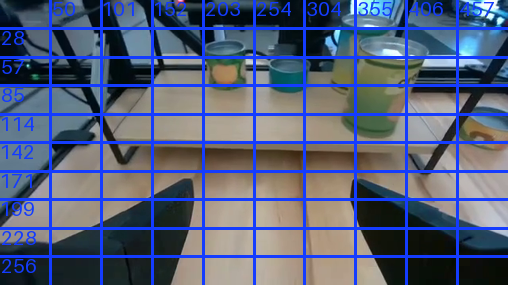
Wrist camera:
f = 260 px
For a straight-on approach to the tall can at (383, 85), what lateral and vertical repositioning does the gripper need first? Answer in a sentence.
Correction is 12.7 centimetres right and 1.9 centimetres up.
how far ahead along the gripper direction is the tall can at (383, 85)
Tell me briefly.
18.0 centimetres ahead.
